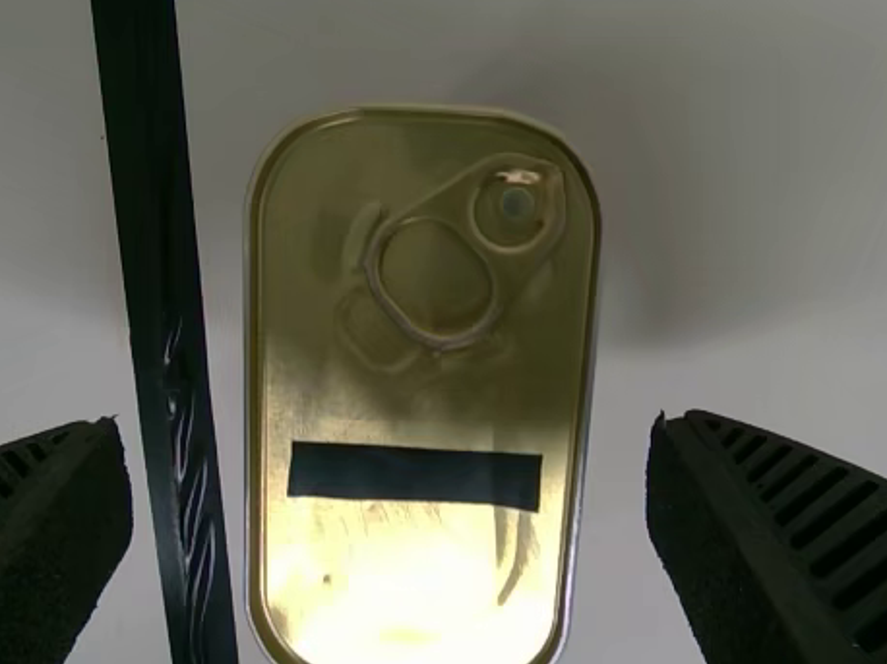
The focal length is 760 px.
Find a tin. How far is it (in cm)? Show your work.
Pixel: (421, 392)
Edges: (244, 396), (588, 416)
Apparent span = √((588 − 244)² + (416 − 396)²) = 345 px
Actual span ≈ 5.8 cm
Distance = focal length × actual span ÷ apparent span = 760 × 5.8 ÷ 345 = 12.8 cm
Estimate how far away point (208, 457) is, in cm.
18.3
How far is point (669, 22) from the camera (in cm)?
15.3
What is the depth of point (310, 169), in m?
0.121
